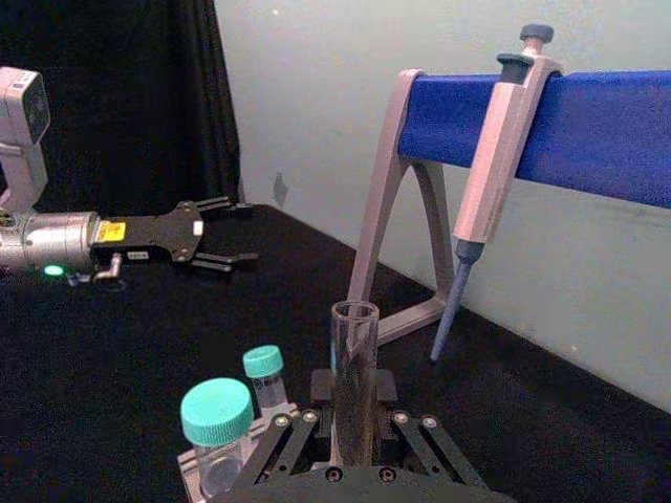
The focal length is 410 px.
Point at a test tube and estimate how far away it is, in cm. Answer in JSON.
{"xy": [360, 414], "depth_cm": 14.3}
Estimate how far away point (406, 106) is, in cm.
35.8
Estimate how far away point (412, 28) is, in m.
0.482
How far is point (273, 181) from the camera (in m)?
0.907
